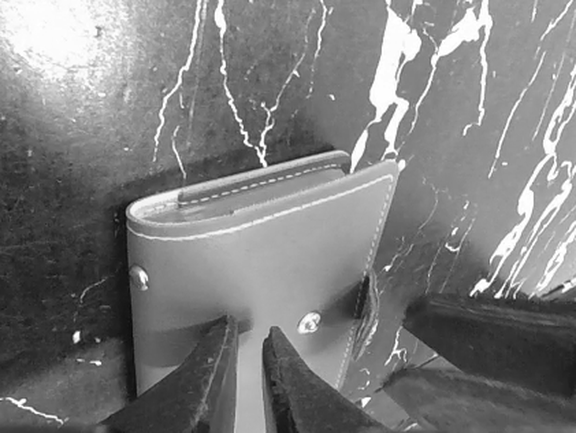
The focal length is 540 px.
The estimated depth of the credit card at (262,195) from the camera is 14.0 centimeters.
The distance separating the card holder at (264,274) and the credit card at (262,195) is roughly 2.1 centimeters.
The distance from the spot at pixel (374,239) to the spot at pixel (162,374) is 7.5 centimeters.
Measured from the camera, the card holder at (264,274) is 14.1 centimeters away.
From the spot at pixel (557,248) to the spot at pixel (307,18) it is 31.1 centimeters.
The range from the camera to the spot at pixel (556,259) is 38.9 centimeters.
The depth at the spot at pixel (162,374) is 14.3 centimeters.
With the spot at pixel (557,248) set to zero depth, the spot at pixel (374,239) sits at -20.8 centimeters.
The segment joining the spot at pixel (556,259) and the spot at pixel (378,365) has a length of 18.7 centimeters.
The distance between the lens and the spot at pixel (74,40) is 9.8 centimeters.
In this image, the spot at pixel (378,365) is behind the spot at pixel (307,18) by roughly 14.7 centimeters.
